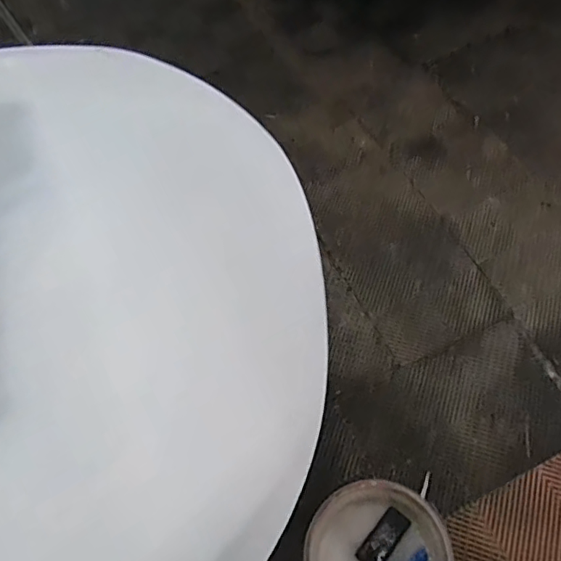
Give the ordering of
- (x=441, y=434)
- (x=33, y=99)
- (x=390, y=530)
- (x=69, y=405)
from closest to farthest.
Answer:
1. (x=69, y=405)
2. (x=33, y=99)
3. (x=390, y=530)
4. (x=441, y=434)

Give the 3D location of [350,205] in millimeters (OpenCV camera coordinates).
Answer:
(250, -265, 1886)

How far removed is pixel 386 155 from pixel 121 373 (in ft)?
5.06

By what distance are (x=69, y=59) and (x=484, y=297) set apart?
132.7 cm

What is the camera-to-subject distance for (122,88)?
1.15 m

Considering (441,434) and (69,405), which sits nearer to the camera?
(69,405)

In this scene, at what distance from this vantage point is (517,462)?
4.752 ft

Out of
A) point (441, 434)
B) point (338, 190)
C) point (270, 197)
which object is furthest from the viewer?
point (338, 190)

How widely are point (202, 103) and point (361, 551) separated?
104.7cm

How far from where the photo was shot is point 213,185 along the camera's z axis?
0.99 meters

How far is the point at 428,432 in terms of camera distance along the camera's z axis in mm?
1503

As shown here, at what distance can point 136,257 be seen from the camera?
93.1cm

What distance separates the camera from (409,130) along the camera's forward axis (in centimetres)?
206.3

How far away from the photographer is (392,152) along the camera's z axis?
6.859 feet

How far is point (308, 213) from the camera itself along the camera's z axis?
0.94 metres

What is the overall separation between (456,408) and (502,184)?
0.84 meters

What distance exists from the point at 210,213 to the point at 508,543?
3.587 feet

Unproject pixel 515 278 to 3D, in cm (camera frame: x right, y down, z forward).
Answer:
(77.2, -0.8, 173.1)

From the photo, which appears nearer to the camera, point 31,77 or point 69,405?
point 69,405

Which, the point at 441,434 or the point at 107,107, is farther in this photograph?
the point at 441,434

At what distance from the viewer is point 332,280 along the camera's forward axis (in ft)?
5.92

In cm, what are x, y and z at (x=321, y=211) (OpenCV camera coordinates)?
(14.2, -24.0, 186.0)

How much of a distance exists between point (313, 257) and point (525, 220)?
4.007ft
